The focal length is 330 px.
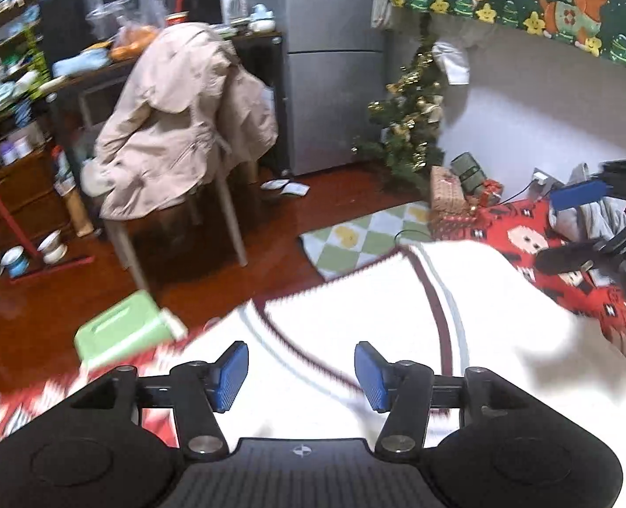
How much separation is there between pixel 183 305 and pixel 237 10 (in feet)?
5.085

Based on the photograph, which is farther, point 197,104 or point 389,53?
point 389,53

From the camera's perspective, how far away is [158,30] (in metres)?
0.999

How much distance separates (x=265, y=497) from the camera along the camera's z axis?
43 millimetres

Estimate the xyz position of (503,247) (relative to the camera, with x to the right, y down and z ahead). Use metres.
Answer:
(0.238, -0.011, 0.360)

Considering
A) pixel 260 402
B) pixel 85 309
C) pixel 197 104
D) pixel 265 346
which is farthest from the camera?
pixel 85 309

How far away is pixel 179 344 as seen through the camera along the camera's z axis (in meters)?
0.262

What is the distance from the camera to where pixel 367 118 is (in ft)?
4.979

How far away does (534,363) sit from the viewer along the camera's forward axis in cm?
22.6

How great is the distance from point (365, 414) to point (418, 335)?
87 millimetres

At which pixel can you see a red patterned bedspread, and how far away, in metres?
(513, 219), 0.409 metres

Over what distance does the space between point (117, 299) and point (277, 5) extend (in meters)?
1.333

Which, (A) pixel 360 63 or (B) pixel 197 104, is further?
(A) pixel 360 63

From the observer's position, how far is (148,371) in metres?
0.240

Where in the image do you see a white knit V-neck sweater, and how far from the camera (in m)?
[347,317], 0.280 m

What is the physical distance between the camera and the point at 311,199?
1400mm

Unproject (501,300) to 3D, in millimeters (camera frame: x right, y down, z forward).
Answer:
(188, 43, 284)

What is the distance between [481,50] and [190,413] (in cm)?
141.1

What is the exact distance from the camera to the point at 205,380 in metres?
0.089
